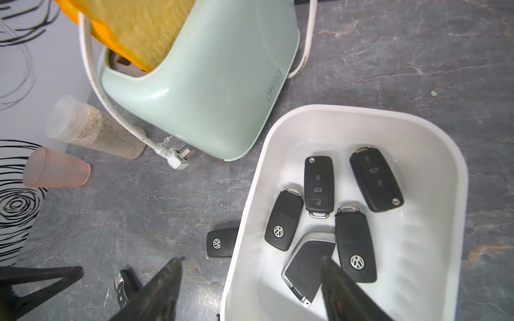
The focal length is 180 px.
Operator: Which of the mint-green toaster located at <207, 96> and the black car key located at <375, 178> is closer to the fingertips?
Robot: the mint-green toaster
